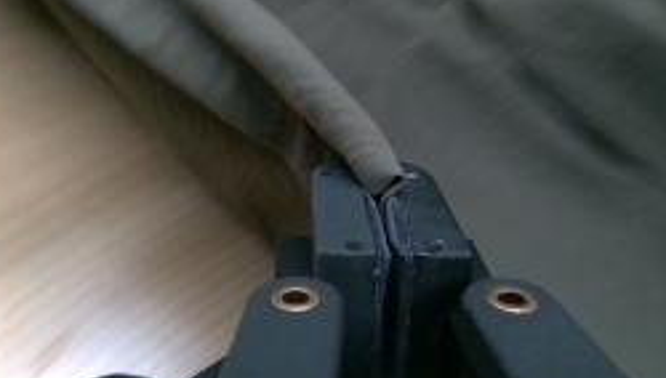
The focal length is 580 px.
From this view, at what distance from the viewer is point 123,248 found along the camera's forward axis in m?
0.190

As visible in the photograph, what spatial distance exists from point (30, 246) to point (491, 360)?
16.5 cm

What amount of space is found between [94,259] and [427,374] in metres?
0.136

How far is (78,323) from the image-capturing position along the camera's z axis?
6.84 inches

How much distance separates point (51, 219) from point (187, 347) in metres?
0.064

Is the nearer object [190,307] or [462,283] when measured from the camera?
[462,283]

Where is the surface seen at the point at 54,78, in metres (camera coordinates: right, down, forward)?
(-0.109, -0.043, 0.222)

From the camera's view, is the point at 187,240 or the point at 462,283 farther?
the point at 187,240

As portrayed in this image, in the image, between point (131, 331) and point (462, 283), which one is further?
point (131, 331)

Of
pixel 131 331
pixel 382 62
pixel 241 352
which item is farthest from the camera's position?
pixel 382 62

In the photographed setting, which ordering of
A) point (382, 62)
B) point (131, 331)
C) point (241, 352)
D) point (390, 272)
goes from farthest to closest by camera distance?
1. point (382, 62)
2. point (131, 331)
3. point (390, 272)
4. point (241, 352)

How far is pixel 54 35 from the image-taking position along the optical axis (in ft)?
0.769

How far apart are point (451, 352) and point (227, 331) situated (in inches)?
4.43

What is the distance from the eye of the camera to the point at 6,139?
0.668ft

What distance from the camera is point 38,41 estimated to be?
9.10 inches

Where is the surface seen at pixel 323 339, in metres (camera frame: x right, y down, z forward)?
(-0.001, 0.017, 0.066)

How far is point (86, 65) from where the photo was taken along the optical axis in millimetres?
228

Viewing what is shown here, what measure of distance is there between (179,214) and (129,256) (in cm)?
2.3

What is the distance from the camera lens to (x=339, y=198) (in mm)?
98

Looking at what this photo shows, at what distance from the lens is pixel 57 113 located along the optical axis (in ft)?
0.702

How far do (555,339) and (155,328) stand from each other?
0.454 feet

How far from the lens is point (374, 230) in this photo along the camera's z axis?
9.0cm

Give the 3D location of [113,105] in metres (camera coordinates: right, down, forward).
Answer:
(-0.085, -0.033, 0.221)
